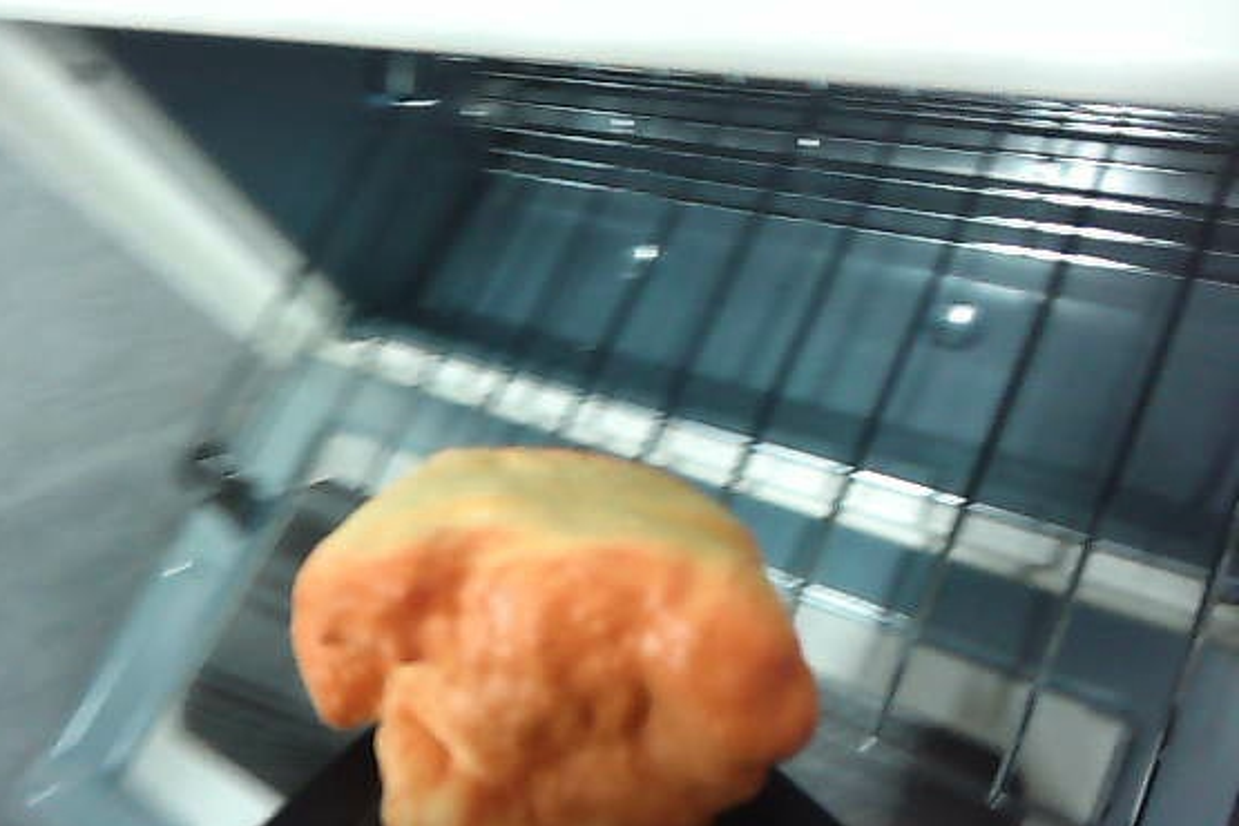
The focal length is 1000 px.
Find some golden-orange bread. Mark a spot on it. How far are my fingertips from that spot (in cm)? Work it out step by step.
Where the fingertips would meet: at (550, 716), depth ≈ 12.3 cm
Golden-orange bread: at (559, 679), depth ≈ 7.8 cm
Ahead = object depth − fingertip depth = 7.8 − 12.3 = -4.5 cm
Right of the fingertips ≈ 0.0 cm
Down from the fingertips ≈ -1.4 cm
Straight-line distance = √(ahead² + right² + down²) = √((-4.5)² + 0.0² + (-1.4)²) = 4.7 cm
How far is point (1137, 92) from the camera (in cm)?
8.9
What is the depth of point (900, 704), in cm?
24.4
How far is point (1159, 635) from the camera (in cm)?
22.5
